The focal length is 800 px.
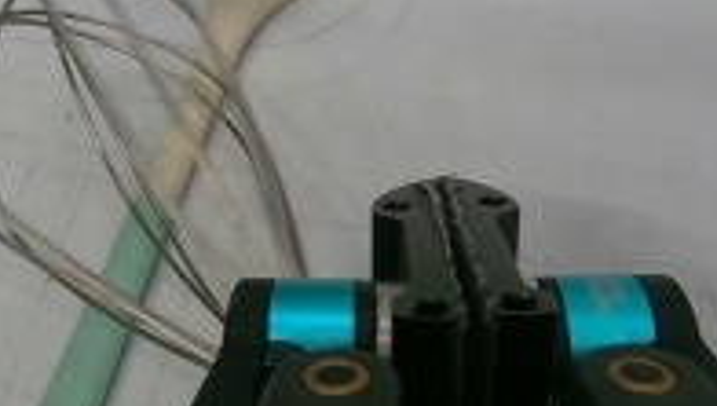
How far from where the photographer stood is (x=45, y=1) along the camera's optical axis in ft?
0.670

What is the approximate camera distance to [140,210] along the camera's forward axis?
0.161 m

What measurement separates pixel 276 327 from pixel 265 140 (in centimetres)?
7.8

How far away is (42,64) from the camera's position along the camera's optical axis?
0.197 m

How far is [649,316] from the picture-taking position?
0.253ft

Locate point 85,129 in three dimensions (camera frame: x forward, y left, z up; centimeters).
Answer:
(18.1, 6.2, 1.7)

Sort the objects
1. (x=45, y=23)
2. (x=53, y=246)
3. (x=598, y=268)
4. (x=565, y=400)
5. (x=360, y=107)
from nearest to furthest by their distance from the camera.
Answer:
(x=565, y=400)
(x=598, y=268)
(x=360, y=107)
(x=53, y=246)
(x=45, y=23)

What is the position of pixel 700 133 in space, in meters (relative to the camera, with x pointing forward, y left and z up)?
(0.118, -0.051, 0.010)

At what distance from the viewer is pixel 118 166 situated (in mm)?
172

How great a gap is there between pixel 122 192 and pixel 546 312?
0.386 ft

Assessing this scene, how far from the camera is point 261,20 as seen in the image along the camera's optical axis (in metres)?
0.166

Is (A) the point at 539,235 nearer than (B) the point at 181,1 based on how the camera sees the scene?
Yes

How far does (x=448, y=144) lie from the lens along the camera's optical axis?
137mm

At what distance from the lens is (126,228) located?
0.525ft

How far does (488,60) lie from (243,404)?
0.084 m

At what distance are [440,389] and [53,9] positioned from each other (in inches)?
6.61

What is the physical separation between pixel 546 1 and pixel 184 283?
0.084m

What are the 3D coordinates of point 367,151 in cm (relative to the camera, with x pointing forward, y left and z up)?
(14.4, -0.2, 0.9)

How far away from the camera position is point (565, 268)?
0.120 meters

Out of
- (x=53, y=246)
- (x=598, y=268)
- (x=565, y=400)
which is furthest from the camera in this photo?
(x=53, y=246)

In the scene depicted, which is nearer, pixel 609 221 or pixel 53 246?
pixel 609 221

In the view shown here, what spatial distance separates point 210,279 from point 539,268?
0.063 m

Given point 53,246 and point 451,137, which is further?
point 53,246
